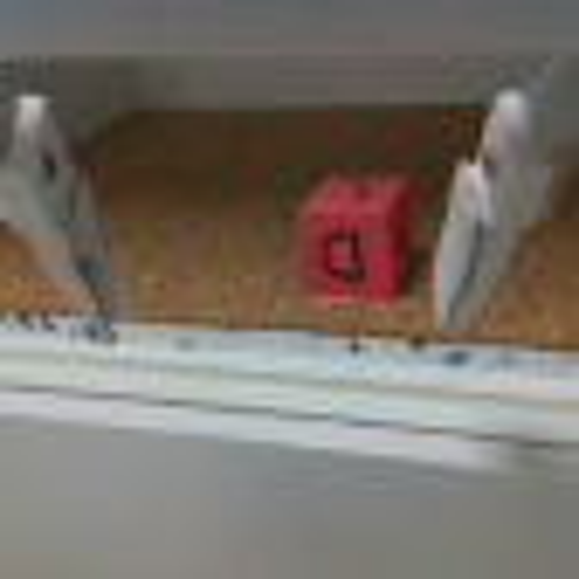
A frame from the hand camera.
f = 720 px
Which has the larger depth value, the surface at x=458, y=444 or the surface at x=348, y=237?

the surface at x=348, y=237

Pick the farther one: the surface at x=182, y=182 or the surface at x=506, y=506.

the surface at x=182, y=182

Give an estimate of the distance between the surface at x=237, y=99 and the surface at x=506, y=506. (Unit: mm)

459 mm

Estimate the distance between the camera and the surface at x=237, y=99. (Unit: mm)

602 mm

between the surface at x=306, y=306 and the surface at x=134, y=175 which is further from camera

the surface at x=134, y=175

